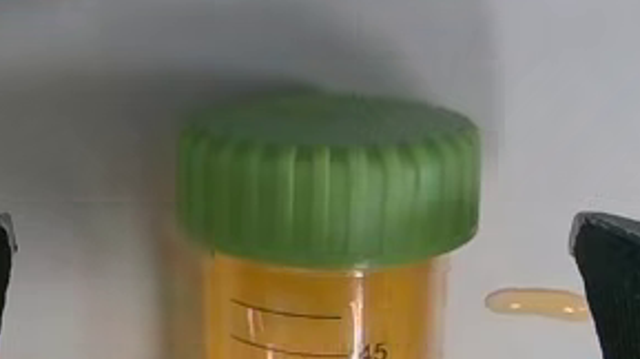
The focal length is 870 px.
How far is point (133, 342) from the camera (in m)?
0.123
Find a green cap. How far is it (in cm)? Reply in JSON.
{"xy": [295, 178], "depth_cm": 9.4}
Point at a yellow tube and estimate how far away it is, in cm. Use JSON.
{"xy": [326, 355], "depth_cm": 10.2}
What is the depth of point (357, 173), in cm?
9.3
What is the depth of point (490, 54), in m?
0.117
